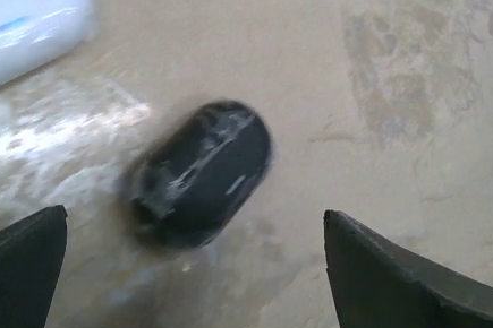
Query: Find the tan stone-look table and give the pixel. It may not be in the frame, in which case answer n/a.
Result: (438, 8)
